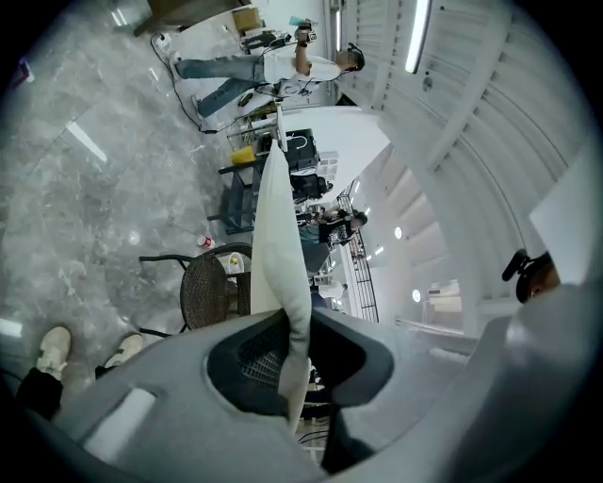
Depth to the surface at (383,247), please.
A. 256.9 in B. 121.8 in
A. 256.9 in
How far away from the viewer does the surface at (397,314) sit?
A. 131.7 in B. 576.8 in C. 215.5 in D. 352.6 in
C. 215.5 in
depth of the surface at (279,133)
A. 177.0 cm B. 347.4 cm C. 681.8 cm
A. 177.0 cm
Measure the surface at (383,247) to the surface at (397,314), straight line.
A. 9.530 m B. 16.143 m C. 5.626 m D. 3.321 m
D. 3.321 m
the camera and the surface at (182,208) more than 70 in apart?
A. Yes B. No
B. No
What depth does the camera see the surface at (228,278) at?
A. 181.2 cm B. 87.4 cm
B. 87.4 cm
